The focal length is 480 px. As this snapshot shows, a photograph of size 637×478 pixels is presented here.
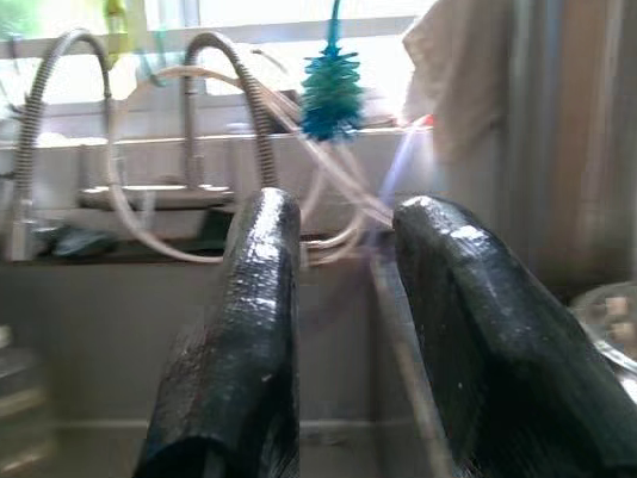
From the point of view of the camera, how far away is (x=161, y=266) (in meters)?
0.55

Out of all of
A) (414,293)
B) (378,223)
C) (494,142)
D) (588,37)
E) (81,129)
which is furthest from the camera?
(81,129)

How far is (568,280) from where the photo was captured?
1.123ft

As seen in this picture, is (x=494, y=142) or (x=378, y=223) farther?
(x=378, y=223)

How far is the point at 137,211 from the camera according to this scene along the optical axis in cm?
54.7

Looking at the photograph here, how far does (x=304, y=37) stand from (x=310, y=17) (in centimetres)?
2.7

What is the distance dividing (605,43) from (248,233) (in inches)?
12.92

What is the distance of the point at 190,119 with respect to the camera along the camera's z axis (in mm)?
527

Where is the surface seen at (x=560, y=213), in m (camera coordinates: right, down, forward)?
(0.166, -0.018, 0.336)

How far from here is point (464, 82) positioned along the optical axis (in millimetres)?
416

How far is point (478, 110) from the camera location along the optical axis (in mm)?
419

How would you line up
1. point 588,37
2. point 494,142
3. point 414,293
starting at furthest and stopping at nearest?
point 494,142 > point 588,37 > point 414,293

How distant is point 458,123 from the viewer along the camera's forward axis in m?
0.42

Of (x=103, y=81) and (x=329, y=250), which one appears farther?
(x=103, y=81)

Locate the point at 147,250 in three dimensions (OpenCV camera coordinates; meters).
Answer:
(-0.200, 0.013, 0.557)

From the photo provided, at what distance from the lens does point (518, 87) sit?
0.34 m

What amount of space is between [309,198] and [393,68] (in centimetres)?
19.3

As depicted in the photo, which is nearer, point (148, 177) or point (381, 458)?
point (381, 458)

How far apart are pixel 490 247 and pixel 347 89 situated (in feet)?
1.19

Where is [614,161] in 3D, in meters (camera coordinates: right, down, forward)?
(0.194, -0.051, 0.320)

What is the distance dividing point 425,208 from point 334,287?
1.481 feet

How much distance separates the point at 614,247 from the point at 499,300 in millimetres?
322

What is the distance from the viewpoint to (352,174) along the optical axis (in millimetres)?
540
